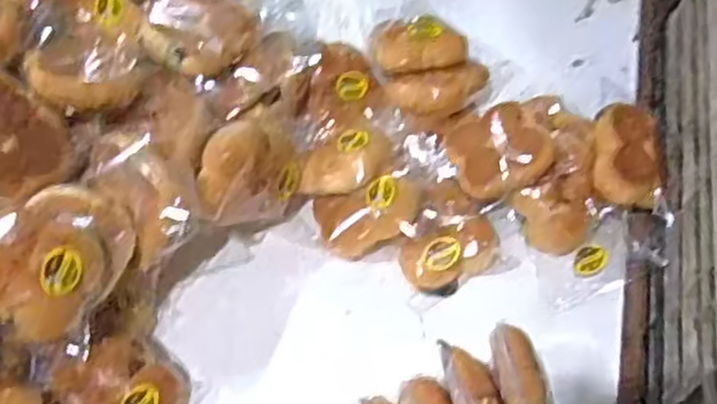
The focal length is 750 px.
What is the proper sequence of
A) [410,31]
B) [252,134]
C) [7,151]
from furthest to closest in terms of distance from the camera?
[410,31] > [252,134] > [7,151]

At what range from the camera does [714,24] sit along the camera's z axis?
2.521ft

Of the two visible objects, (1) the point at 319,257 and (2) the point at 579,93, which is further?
(2) the point at 579,93

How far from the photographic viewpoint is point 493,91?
926mm

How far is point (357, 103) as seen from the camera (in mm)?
880

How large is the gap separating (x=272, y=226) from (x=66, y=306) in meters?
0.257

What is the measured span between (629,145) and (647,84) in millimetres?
196

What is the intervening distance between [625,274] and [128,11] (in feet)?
1.938

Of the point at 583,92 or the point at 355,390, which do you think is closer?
the point at 355,390

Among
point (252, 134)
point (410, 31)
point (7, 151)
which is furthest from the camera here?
point (410, 31)

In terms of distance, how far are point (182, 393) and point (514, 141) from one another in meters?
0.420

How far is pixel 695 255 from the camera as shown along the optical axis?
67.1 centimetres

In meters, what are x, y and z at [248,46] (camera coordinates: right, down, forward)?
(-0.119, -0.165, 0.830)

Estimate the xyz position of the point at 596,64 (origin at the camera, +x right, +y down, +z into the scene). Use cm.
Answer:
(28.9, -16.4, 94.1)

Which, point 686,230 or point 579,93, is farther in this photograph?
point 579,93

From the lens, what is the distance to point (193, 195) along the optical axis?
726 mm

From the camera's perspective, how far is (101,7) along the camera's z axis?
80.4cm

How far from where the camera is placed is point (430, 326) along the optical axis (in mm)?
772

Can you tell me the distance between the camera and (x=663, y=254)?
750 millimetres

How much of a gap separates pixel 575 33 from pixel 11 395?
764 mm

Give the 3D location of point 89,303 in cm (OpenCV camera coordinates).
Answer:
(-23.5, 8.9, 65.1)

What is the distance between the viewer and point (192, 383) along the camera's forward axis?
2.418ft

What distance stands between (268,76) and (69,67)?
7.94 inches
